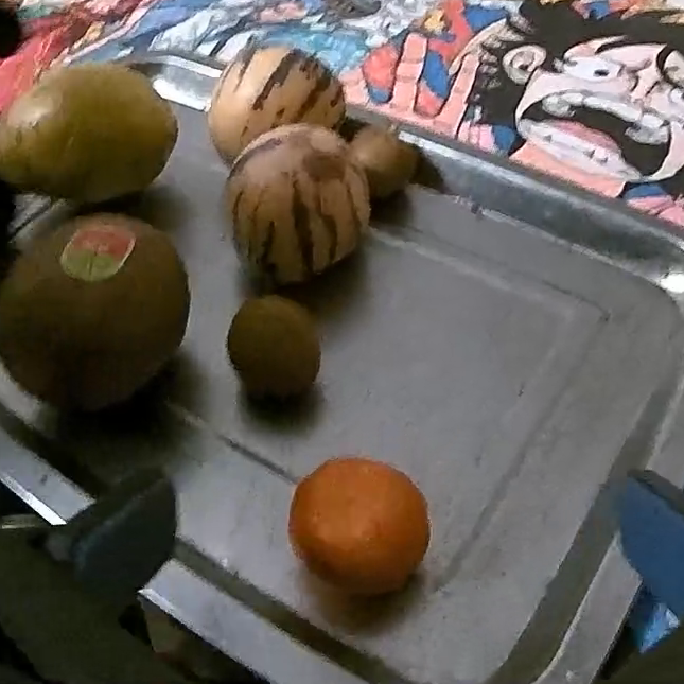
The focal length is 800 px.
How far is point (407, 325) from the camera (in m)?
0.259
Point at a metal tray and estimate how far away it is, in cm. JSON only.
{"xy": [527, 343], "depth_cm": 25.4}
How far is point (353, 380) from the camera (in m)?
0.243
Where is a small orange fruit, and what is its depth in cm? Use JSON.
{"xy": [356, 514], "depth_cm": 17.7}
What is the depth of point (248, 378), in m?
0.226
